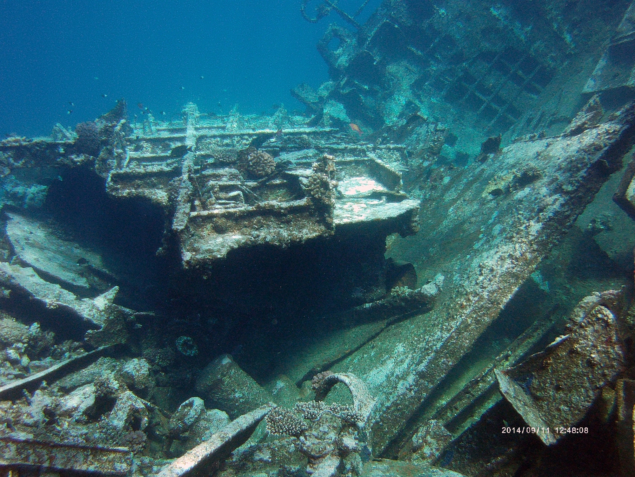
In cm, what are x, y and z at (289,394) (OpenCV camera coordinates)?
(-41, 226, 384)

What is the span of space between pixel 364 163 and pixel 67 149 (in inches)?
290

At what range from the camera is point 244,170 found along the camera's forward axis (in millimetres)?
6148

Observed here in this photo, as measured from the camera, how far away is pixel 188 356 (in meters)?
4.13

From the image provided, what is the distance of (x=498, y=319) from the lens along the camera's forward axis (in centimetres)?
417

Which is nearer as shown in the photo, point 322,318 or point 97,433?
point 97,433

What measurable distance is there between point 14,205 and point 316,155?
28.3 feet

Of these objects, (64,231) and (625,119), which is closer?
(625,119)

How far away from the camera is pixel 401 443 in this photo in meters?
2.97

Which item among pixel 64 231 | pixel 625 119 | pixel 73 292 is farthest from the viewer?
pixel 64 231

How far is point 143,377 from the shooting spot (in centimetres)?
361

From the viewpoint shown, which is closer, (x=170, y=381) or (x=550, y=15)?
(x=170, y=381)

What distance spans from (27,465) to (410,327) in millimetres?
4068

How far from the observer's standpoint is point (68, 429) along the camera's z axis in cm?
269

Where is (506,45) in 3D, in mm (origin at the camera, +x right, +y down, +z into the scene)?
(8476, -8618, 11852)

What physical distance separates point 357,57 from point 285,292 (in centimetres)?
1416

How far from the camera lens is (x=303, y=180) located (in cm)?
421

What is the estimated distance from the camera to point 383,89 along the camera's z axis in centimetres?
1380

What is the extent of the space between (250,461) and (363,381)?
1.53 m

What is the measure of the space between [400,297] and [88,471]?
152 inches

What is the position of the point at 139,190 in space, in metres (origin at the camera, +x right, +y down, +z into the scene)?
(-3.28, -0.89, 4.88)

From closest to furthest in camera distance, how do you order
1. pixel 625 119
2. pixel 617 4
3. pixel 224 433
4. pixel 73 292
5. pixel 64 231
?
pixel 224 433 < pixel 625 119 < pixel 73 292 < pixel 64 231 < pixel 617 4

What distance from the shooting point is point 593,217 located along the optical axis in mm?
5301
